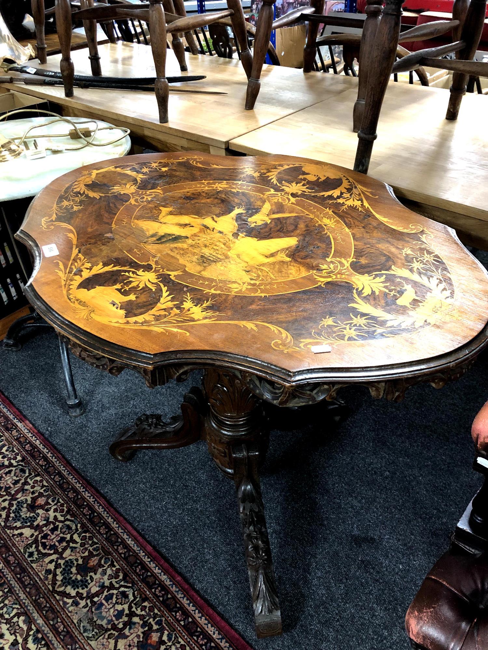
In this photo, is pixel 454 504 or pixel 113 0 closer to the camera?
pixel 454 504

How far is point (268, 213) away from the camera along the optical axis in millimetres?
1308

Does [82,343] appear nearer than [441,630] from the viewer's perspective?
No

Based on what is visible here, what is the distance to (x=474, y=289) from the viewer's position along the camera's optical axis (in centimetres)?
101

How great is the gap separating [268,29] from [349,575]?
6.52ft

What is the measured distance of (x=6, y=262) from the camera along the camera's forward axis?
1.99m

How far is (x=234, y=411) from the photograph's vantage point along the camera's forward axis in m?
1.30

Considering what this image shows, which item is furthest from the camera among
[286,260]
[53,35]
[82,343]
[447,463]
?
[53,35]

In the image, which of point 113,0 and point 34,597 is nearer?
point 34,597

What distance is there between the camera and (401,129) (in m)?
2.09

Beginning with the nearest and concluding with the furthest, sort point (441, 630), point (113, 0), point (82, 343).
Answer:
point (441, 630) < point (82, 343) < point (113, 0)

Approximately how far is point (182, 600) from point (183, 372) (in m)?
0.67

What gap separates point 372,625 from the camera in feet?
3.92

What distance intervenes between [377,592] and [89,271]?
1.05m

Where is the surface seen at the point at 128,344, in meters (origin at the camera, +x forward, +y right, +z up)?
(0.88, -0.20, -0.03)

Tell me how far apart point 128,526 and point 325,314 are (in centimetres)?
88

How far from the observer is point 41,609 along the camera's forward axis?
3.99 feet

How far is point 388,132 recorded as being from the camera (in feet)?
6.73

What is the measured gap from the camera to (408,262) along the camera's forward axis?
3.61ft

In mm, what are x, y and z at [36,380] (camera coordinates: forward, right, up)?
(1876, -782, -209)

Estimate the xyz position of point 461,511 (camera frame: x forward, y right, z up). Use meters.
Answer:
(1.46, 0.64, -0.55)

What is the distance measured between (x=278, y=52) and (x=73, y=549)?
4354mm

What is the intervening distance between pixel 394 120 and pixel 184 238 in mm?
1447
